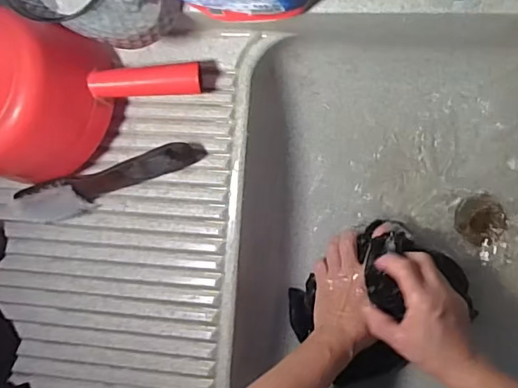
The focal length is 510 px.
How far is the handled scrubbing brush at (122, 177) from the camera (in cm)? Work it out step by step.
Edge pixels: (17, 213), (207, 153)
Actual size across the view ≈ 21.6 cm
Size in the image = √((207 − 17)² + (213 − 153)²) = 199 px
Depth = focal length × actual size / size in the image = 510 × 21.6 / 199 = 55.4 cm
